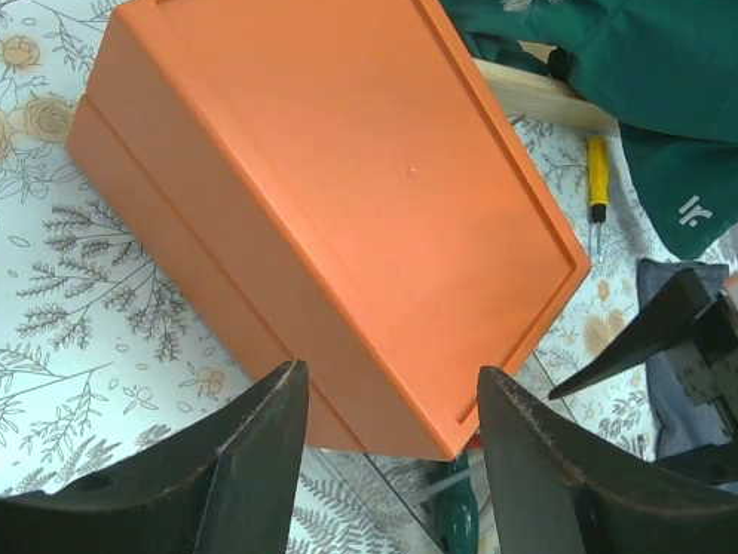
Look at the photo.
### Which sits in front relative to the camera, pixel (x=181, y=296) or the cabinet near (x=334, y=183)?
The cabinet near (x=334, y=183)

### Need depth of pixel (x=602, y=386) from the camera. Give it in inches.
22.6 inches

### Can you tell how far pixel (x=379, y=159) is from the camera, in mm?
277 millimetres

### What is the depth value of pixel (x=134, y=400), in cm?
33.3 centimetres

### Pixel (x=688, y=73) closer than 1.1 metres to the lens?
Yes

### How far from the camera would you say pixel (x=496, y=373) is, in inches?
5.3 inches

